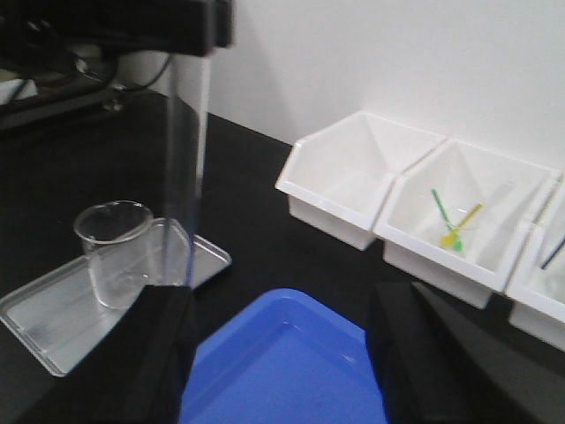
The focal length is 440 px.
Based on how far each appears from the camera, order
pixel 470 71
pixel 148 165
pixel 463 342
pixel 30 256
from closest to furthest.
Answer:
pixel 463 342, pixel 30 256, pixel 470 71, pixel 148 165

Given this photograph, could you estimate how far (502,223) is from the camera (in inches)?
25.98

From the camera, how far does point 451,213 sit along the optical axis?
68.2 centimetres

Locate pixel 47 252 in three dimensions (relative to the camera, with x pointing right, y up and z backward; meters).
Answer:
(-0.315, -0.070, -0.593)

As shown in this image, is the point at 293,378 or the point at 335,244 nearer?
the point at 293,378

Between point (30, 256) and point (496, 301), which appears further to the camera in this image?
point (30, 256)

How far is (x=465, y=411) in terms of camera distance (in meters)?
0.076

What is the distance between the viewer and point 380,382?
104mm

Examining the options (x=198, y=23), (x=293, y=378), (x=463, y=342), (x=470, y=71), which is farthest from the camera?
(x=470, y=71)

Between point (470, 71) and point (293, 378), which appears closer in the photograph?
point (293, 378)

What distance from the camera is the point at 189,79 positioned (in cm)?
21.3

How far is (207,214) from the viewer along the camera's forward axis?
695mm

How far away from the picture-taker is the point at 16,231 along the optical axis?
628 millimetres

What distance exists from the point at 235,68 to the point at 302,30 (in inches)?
7.50

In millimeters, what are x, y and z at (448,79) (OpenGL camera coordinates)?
(247, 180, -656)

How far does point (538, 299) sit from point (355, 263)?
0.222 m

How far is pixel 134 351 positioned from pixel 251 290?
472 mm

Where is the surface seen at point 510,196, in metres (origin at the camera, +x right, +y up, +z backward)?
(0.333, 0.005, -0.644)

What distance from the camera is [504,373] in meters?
0.073

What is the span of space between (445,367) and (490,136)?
0.639 meters

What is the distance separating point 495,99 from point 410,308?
2.008 ft

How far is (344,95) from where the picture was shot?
0.777 m
